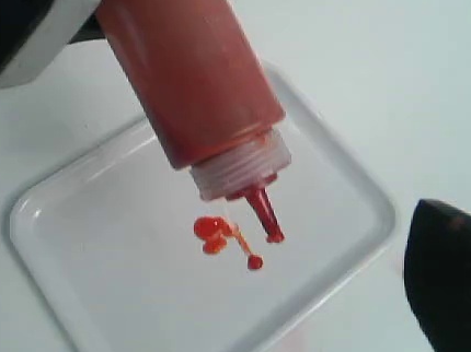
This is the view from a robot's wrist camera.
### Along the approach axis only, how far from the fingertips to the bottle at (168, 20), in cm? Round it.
13 cm

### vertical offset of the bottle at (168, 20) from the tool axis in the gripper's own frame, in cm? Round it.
3 cm up

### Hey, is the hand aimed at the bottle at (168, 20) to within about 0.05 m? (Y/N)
Y

